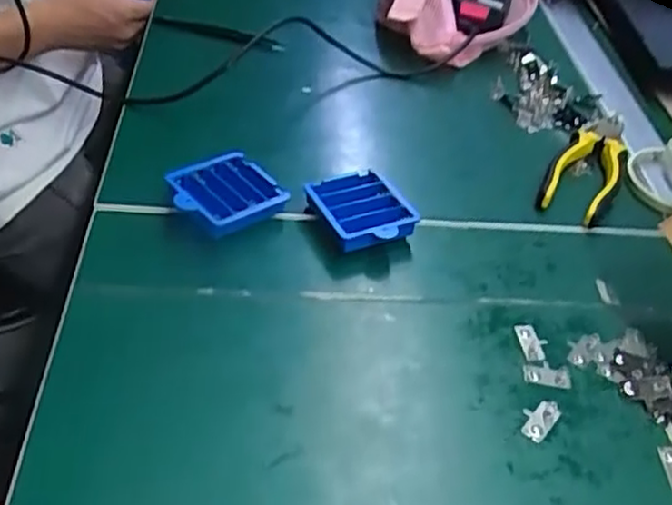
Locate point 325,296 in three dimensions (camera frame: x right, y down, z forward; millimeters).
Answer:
(-7, 29, 479)

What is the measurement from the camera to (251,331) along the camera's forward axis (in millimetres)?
449

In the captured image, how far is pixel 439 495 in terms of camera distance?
0.38m

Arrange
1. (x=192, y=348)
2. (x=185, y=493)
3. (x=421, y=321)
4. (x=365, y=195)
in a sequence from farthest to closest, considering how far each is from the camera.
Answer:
(x=365, y=195) → (x=421, y=321) → (x=192, y=348) → (x=185, y=493)

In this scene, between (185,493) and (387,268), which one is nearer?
(185,493)

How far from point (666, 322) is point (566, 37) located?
39.1cm

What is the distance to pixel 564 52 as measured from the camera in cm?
74.0

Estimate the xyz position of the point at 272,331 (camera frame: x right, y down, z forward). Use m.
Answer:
(-0.040, 0.050, 0.450)

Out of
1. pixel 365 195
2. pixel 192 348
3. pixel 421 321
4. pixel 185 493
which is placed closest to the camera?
pixel 185 493

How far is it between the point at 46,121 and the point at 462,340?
0.58m

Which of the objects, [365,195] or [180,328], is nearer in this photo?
[180,328]

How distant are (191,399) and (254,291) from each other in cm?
9.6

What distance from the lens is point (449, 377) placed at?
441 millimetres

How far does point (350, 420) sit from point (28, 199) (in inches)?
21.47

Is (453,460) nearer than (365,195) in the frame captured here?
Yes

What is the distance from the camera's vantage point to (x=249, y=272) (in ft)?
1.59

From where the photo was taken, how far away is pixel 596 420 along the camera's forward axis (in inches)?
16.99

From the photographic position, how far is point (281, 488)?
374 mm

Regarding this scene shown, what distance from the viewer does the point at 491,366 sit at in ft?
1.48

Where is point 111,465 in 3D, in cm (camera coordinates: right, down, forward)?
(-11.9, 11.3, 38.1)

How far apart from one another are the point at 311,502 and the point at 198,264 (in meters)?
0.18

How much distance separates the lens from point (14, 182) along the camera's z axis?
790 millimetres

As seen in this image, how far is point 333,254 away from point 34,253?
0.44 metres
